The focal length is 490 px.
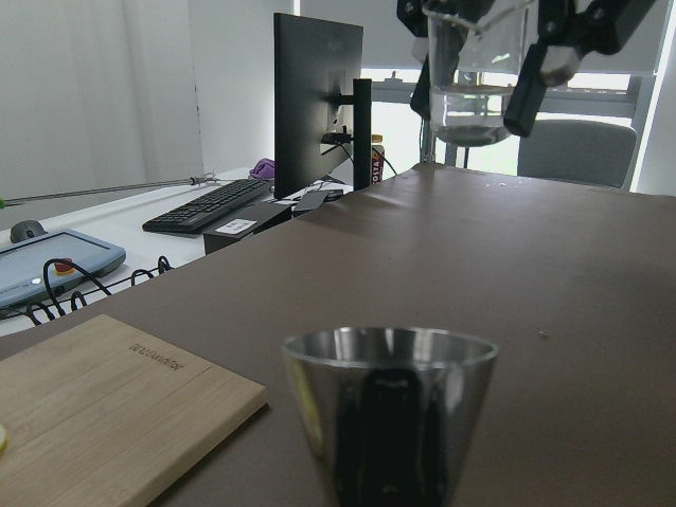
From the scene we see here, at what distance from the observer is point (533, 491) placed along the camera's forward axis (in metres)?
0.354

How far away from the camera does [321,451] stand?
17.9cm

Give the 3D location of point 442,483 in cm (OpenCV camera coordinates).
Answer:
(4.6, 10.1, 21.6)

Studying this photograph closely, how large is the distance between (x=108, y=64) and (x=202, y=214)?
1618 millimetres

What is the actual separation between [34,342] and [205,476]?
27.8 centimetres

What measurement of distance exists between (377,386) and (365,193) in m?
0.944

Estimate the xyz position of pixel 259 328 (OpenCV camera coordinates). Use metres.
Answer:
(-0.090, 0.086, 0.559)

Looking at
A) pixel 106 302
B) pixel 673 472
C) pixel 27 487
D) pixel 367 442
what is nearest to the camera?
pixel 367 442

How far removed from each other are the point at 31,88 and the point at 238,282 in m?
2.193

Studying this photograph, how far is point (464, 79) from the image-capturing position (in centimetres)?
23.4

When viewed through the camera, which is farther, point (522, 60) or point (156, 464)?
point (156, 464)

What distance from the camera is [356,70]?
1227mm

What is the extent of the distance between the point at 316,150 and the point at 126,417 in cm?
74.6

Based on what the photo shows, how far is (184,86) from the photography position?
223.8 centimetres

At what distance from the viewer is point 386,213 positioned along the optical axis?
3.159 ft

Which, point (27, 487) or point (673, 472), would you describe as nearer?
point (27, 487)

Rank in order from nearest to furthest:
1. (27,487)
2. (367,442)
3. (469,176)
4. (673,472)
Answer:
(367,442)
(27,487)
(673,472)
(469,176)

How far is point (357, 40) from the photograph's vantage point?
47.85 inches

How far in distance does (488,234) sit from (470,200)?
208mm

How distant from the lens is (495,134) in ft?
0.796

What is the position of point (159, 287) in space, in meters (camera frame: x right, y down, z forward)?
(-0.236, 0.045, 0.653)

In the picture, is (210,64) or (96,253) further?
(210,64)

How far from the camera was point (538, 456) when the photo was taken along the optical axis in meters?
0.385
